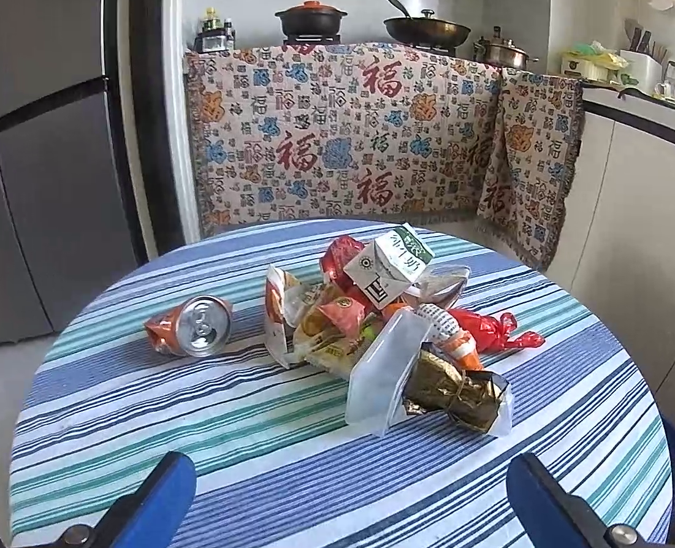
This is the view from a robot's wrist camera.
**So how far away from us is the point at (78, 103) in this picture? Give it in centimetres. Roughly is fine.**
79 cm

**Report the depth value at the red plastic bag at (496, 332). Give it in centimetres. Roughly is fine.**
33 cm

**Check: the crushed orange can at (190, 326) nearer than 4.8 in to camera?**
nope

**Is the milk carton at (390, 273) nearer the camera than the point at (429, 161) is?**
yep

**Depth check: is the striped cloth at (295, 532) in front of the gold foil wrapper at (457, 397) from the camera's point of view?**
yep

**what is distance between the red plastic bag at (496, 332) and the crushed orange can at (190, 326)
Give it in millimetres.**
273 mm

